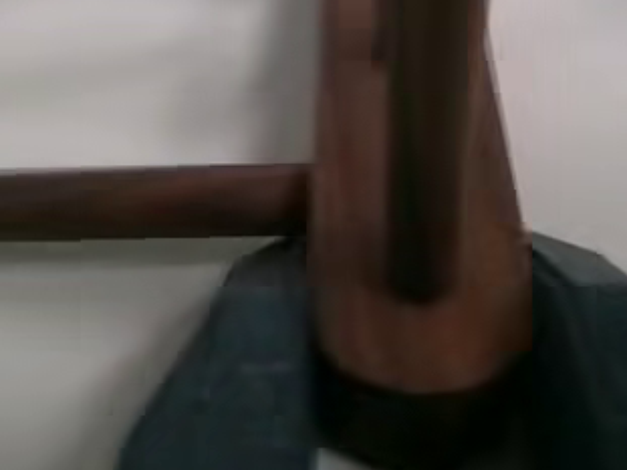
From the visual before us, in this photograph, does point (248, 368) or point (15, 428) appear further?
point (15, 428)

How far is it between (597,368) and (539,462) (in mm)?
15

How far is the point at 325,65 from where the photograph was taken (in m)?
0.098

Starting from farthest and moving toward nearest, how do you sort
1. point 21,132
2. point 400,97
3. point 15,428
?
point 21,132, point 15,428, point 400,97

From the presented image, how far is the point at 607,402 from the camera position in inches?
2.55

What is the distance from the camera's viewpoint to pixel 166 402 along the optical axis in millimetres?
66

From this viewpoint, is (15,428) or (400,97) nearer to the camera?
(400,97)

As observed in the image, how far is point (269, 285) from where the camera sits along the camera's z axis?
0.254 ft

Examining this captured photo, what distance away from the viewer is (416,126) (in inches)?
2.46

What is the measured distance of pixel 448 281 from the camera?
7.7 centimetres

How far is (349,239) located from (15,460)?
45 millimetres

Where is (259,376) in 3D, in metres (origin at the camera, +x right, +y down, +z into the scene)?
(-0.004, 0.012, 0.067)

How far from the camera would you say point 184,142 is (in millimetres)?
122

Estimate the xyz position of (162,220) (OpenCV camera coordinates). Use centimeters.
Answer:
(-1.8, -0.2, 9.7)

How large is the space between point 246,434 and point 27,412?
0.041 meters

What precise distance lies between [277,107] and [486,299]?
0.058 meters

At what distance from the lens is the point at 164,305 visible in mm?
100

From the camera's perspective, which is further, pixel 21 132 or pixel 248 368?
pixel 21 132

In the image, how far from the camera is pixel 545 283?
0.077 meters

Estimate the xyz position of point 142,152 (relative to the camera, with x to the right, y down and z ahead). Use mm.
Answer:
(-26, -13, 121)

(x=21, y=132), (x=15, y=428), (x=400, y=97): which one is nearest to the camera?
(x=400, y=97)

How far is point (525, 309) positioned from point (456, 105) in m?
0.026

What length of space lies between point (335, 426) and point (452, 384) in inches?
0.59
